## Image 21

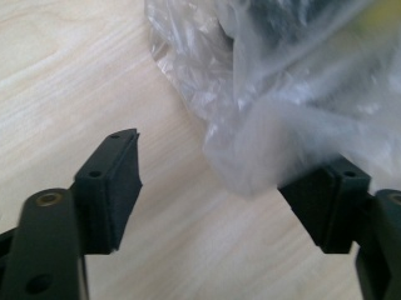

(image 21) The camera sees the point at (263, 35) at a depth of fifteen centimetres.
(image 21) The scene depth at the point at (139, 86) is sixteen centimetres.
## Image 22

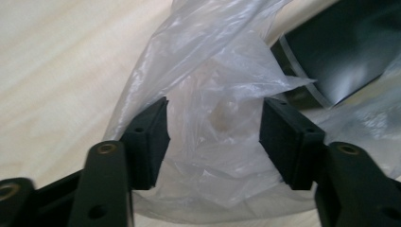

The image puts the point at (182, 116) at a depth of sixteen centimetres.
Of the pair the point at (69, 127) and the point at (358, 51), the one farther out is the point at (69, 127).
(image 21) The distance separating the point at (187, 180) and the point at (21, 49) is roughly twelve centimetres.
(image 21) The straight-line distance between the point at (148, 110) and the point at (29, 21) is eight centimetres.
